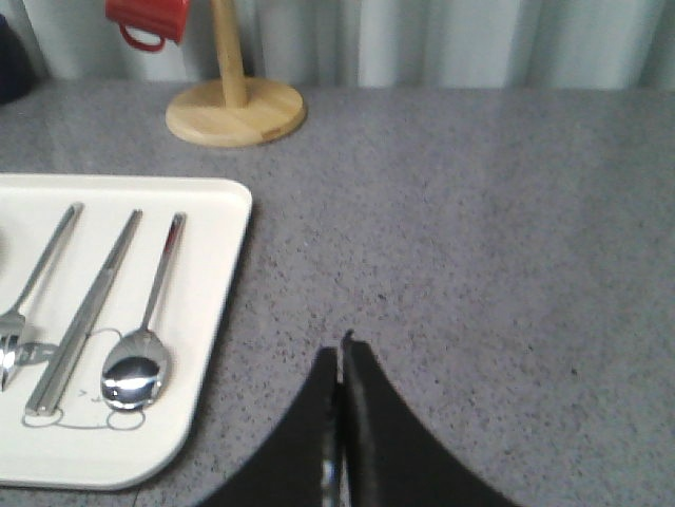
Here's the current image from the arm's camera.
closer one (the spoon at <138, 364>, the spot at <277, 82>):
spoon at <138, 364>
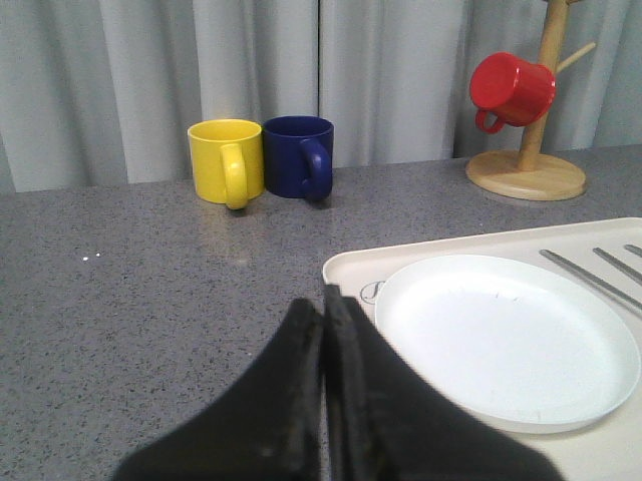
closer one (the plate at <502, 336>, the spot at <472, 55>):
plate at <502, 336>
